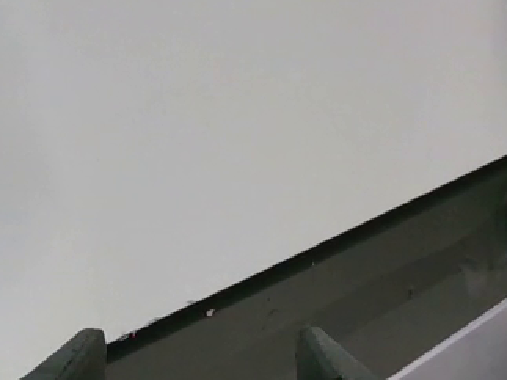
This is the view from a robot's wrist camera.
**How far left or right should I steer the arm to line up with the black rail at [358, 275]? (in cm) Just the number. Count right as positive.**
9.8

**Along the line the hand is pointing, how far ahead of the fingertips does the black rail at [358, 275] lie? (in cm) Just the number.**
15.8

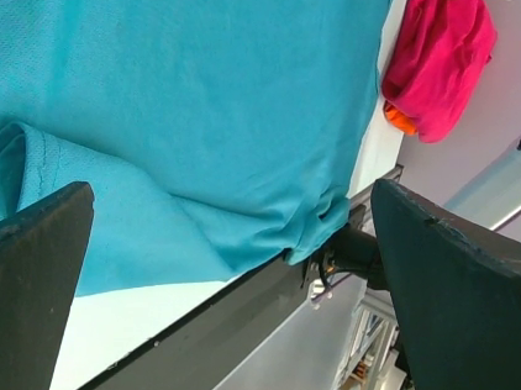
**How far left or right should I steer the arm to line up with the teal shirt at [147, 19]? (in cm) Just the number. Use signs: + is right.**
-4.9

**Along the line the hand is pointing, how far ahead of the fingertips does the teal shirt at [147, 19] lie? (in cm) Just the number.**
14.8

